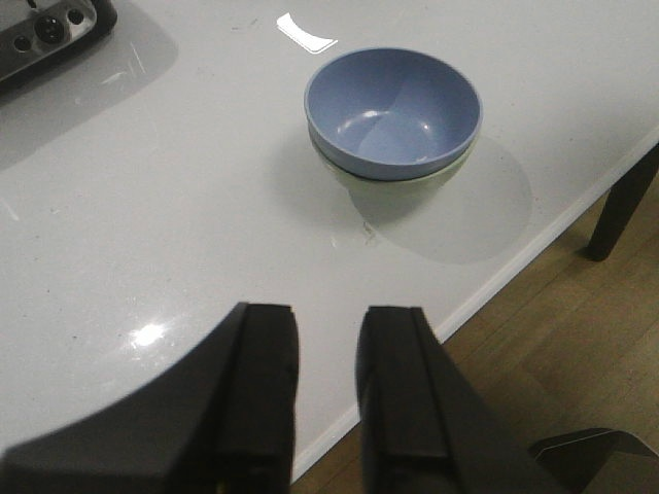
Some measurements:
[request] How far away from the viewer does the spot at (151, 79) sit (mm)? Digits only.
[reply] 538
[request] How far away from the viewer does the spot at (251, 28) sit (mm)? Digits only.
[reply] 570
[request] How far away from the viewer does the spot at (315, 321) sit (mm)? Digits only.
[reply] 368
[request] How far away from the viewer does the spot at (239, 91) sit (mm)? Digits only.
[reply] 514
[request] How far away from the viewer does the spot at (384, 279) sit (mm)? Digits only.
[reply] 380
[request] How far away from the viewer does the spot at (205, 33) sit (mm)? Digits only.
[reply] 574
